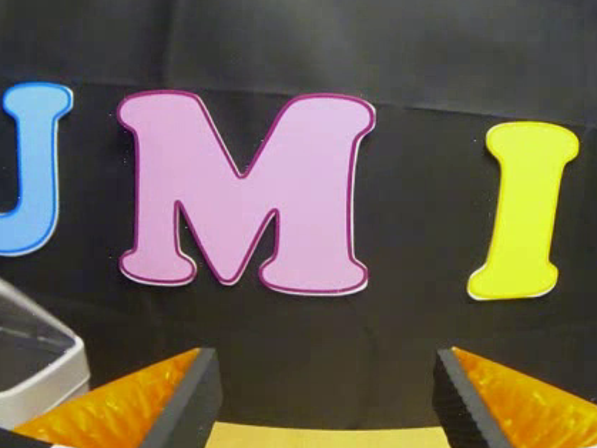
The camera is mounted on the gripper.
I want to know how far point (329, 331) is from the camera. 642 mm
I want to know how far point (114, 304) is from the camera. 636 mm
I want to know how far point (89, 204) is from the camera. 596 mm
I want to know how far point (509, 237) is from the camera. 604 mm
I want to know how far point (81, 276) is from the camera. 625 mm
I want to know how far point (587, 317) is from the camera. 638 mm
